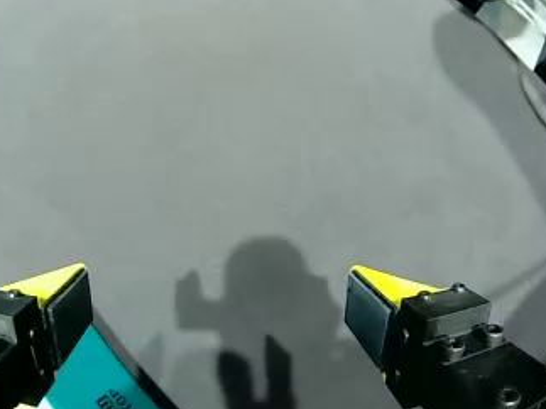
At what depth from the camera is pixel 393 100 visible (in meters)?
0.36

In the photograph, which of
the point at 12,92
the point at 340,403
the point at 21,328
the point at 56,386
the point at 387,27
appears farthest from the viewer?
the point at 387,27

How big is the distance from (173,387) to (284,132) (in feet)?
0.86

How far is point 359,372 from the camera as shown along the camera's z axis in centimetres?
29.6

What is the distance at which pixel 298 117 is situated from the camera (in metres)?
0.35

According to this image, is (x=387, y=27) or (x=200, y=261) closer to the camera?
(x=200, y=261)

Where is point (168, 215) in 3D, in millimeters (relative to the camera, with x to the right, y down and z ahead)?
(-94, 11, 315)

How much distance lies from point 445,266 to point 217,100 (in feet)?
0.94

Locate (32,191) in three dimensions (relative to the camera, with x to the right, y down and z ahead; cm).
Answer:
(-24.1, -0.4, 30.4)

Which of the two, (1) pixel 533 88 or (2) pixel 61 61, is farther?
(1) pixel 533 88

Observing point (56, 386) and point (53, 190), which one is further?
point (53, 190)

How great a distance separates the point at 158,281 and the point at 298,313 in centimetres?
12.5

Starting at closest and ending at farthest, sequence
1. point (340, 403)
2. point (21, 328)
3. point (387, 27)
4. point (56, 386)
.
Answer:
point (21, 328) < point (56, 386) < point (340, 403) < point (387, 27)

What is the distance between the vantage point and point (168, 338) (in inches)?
11.36

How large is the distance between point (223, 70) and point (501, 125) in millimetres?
344

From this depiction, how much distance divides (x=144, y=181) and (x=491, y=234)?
36.4 cm

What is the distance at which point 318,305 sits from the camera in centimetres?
30.9

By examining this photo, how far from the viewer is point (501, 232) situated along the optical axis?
1.117 feet

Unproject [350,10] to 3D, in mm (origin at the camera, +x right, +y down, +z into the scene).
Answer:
(103, -236, 393)

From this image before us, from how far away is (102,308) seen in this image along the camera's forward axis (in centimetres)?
28.7

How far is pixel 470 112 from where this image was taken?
373 millimetres

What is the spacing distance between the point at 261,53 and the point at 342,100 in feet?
0.34

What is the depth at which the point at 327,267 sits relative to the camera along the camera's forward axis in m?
0.32
